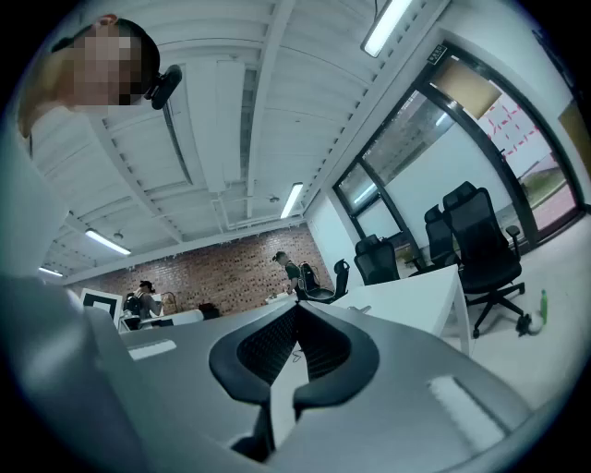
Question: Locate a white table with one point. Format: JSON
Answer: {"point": [416, 290]}

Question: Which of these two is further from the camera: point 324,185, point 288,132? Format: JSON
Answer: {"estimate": "point 324,185"}

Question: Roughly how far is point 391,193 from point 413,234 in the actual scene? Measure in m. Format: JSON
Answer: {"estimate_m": 0.76}

